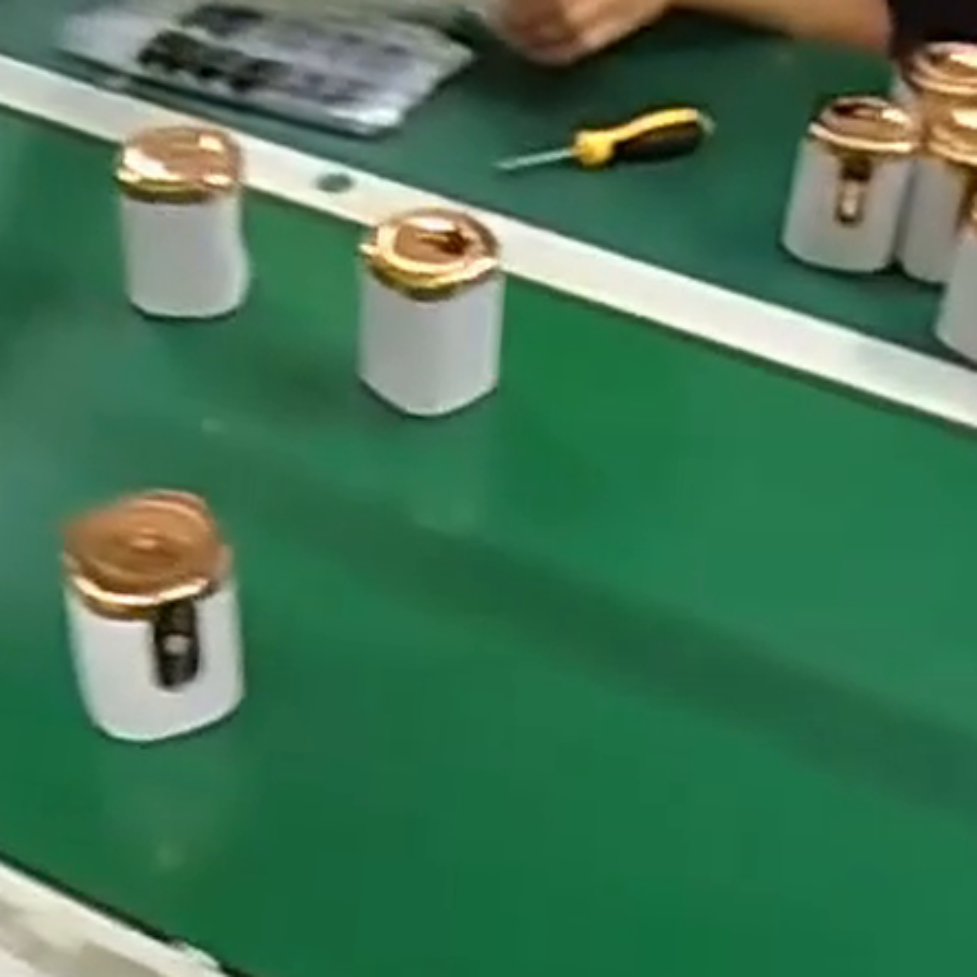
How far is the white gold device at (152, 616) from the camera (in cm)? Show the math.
Endpoints: (152, 489), (152, 743)
Actual span ≈ 9.1 cm
Span in the image = 743 − 489 = 254 px
Focal length ≈ 1750 px
Distance = focal length × actual span ÷ span in the image = 1750 × 9.1 ÷ 254 = 62.7 cm
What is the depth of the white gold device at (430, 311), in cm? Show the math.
Endpoints: (430, 207), (430, 417)
Actual span ≈ 9.6 cm
Span in the image = 417 − 207 = 210 px
Distance = focal length × actual span ÷ span in the image = 1750 × 9.6 ÷ 210 = 80.0 cm
